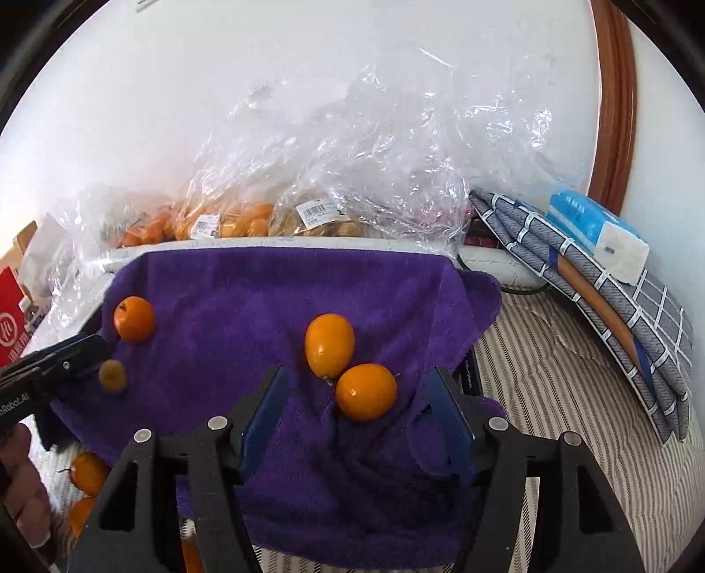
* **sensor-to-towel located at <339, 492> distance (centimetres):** 11.0
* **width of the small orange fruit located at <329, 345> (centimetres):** 3.0
